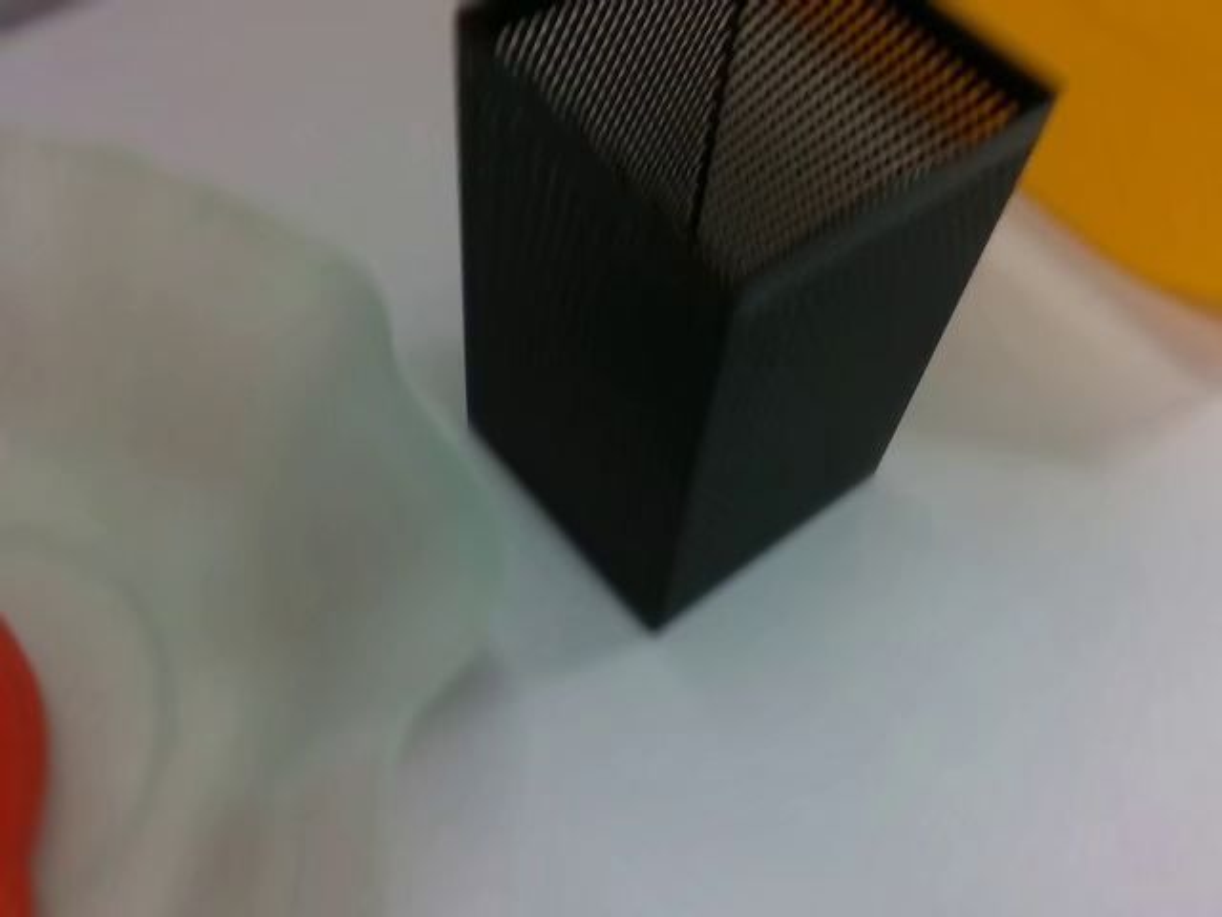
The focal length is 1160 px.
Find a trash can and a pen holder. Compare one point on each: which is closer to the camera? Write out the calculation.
Trash can: pixel (640, 363), depth ≈ 20.2 cm
Pen holder: pixel (726, 327), depth ≈ 17.6 cm
Compare the depths: 17.6 < 20.2
Answer: pen holder
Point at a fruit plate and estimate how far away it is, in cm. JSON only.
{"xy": [228, 478], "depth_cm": 26.1}
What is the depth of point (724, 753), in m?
0.246
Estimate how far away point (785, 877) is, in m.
0.233
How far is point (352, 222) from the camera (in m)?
0.321
